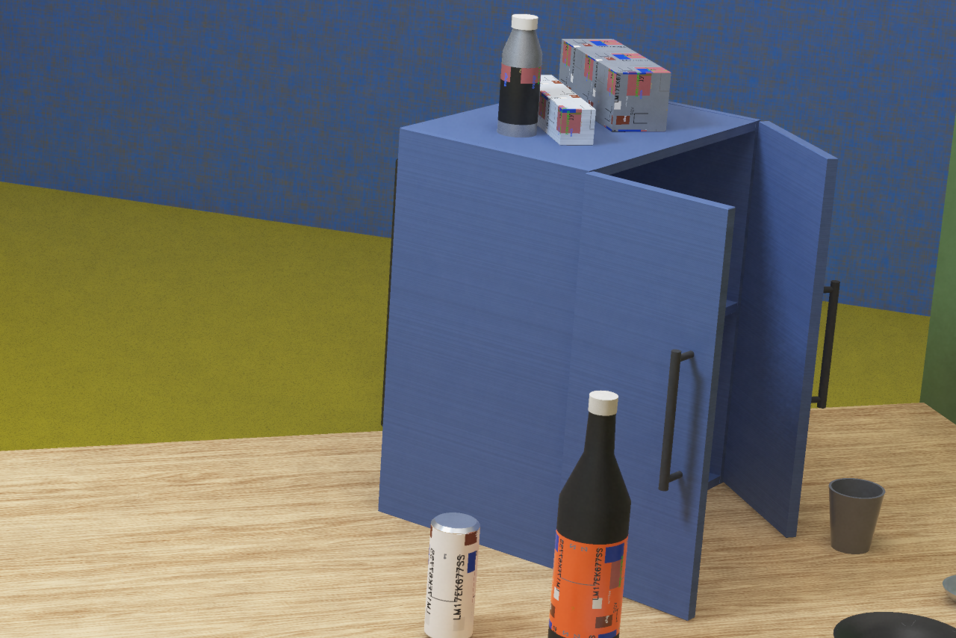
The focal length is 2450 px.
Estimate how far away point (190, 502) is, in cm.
297.7
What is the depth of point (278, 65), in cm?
638.7
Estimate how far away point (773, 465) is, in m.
3.011
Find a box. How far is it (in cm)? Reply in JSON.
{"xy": [616, 84], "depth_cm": 288.5}
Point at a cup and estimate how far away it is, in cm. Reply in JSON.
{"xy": [854, 514], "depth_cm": 293.3}
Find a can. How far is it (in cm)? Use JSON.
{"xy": [452, 576], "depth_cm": 261.1}
